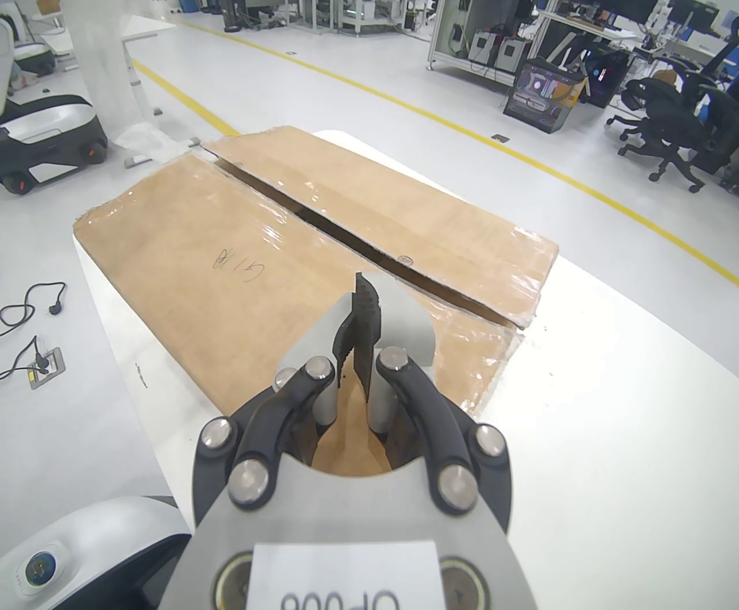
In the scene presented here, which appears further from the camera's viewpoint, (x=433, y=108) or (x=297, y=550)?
(x=433, y=108)

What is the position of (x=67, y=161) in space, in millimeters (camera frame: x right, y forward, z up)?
(-1697, 1478, 775)

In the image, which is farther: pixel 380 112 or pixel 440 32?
pixel 440 32

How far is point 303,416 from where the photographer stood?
0.078 m

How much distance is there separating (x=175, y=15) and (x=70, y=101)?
4.981 metres

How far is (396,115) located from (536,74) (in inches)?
47.23

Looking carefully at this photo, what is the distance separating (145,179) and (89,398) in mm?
988

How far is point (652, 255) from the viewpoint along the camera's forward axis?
1410 mm

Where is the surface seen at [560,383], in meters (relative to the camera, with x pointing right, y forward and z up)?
(0.242, 0.323, -0.107)

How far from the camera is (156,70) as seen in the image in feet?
8.777

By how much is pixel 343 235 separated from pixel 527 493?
0.994 ft

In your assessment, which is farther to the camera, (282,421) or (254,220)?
(254,220)

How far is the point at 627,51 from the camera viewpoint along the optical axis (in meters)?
2.365

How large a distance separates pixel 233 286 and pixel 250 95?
2.908m

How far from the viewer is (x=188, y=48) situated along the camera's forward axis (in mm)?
3205

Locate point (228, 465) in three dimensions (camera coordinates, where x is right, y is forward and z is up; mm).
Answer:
(-32, 65, -41)

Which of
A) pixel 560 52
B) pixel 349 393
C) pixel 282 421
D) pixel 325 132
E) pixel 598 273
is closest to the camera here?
pixel 282 421

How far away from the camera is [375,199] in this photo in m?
0.225

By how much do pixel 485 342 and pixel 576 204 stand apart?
2.039m

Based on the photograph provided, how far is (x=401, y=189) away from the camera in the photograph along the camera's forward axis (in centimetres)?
24.1

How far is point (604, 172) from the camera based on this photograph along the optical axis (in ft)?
6.226

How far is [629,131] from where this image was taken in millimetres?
2139

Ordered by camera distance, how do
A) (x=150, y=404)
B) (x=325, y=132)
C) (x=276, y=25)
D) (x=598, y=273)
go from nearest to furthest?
(x=150, y=404) < (x=325, y=132) < (x=598, y=273) < (x=276, y=25)
